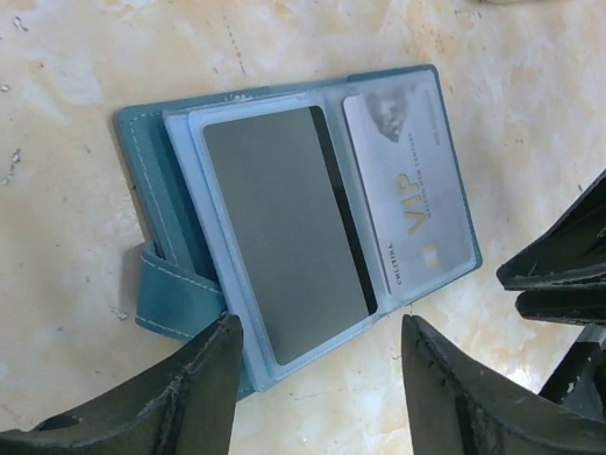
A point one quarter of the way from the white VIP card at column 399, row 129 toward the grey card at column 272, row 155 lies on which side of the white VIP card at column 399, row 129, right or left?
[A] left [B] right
A
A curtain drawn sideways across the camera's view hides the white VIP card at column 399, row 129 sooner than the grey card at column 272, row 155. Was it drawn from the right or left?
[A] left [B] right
B
